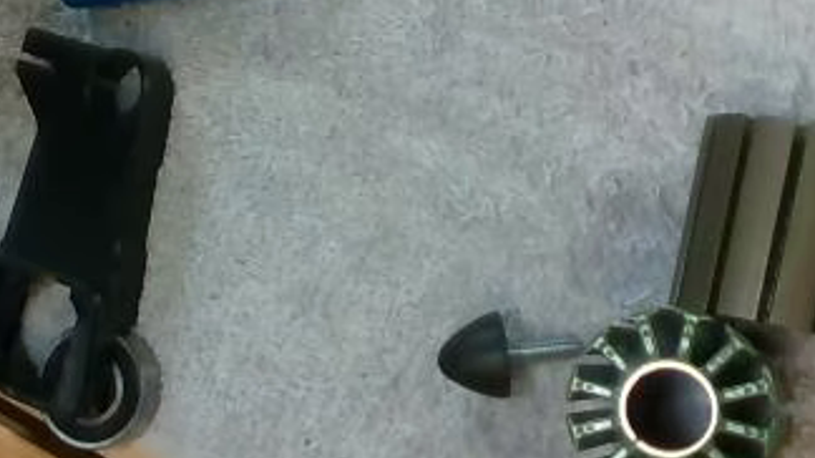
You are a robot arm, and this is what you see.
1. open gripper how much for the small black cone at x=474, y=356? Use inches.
About 0.6in.
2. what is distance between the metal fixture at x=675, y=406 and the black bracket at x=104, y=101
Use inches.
Just about 6.3in.
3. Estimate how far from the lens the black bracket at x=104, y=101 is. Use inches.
15.0in, roughly.
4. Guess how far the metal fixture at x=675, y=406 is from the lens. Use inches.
Looks like 11.8in.
